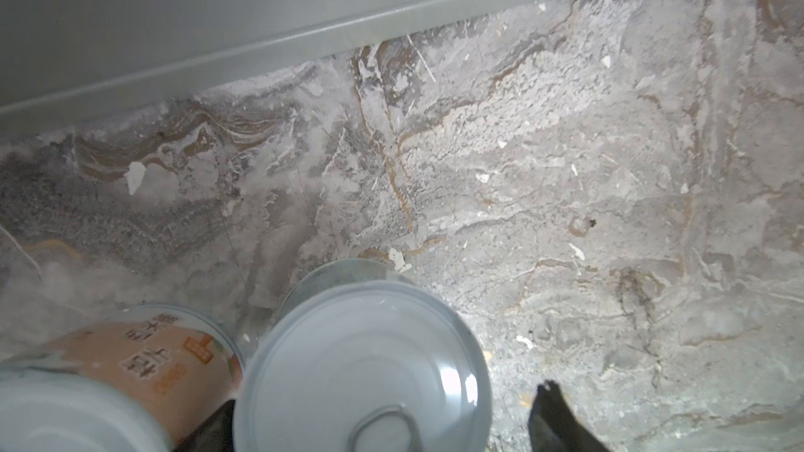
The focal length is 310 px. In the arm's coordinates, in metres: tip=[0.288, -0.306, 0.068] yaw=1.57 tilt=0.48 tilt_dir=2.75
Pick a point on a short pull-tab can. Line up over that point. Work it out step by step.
Short pull-tab can: at (336, 333)
Where the gripper would land: (383, 415)
Gap right in the image ≈ -0.014 m
Gap up in the image ≈ 0.025 m
Image right, in the arm's axes = (cos(yaw), sin(yaw)) = (cos(1.57), sin(1.57)) = (0.001, 1.000)
Image up, in the arm's axes = (-sin(yaw), cos(yaw)) = (-1.000, 0.001)
Move = gap right · image right + gap up · image up = -0.014 · (0.001, 1.000) + 0.025 · (-1.000, 0.001) = (-0.025, -0.014) m
Goal = tip + move = (0.288, -0.306) + (-0.025, -0.014) = (0.263, -0.320) m
Distance to move = √((-0.025)² + (-0.014)²) = 0.029 m
Lined up already (within 0.02 m)? 0.029 ≥ 0.02, so no
